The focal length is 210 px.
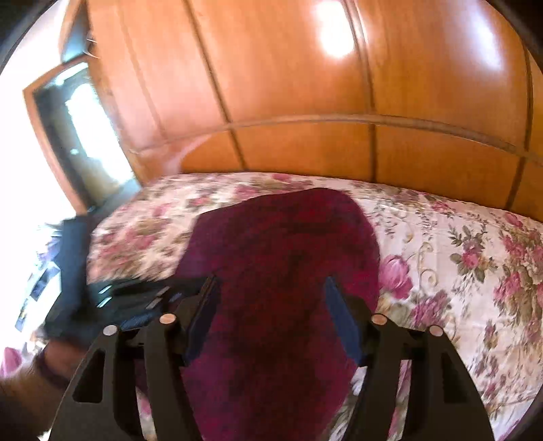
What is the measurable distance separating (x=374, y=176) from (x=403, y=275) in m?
0.327

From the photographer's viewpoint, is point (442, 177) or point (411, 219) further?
point (442, 177)

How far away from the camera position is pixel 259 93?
18.19 inches

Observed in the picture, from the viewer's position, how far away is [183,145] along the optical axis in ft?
2.527

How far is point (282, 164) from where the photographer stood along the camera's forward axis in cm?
62.8

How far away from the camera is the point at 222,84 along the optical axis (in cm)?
47.8

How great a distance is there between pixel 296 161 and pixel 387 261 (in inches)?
16.45

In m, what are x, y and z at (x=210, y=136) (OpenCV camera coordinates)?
(-0.205, -0.331, 0.665)

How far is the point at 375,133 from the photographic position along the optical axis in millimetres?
396

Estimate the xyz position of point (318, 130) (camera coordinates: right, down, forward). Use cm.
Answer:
(12.3, -25.1, 47.5)

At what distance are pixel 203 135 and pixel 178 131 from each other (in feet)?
0.501

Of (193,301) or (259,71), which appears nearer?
(193,301)

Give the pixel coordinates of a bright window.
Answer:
(84, 136)

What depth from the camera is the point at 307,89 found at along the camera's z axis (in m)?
0.394

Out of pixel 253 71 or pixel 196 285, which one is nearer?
pixel 196 285

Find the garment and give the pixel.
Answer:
(281,258)

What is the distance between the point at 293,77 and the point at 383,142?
0.254m

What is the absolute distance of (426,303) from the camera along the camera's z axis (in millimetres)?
201

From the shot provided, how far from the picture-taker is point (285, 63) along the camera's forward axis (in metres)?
0.358
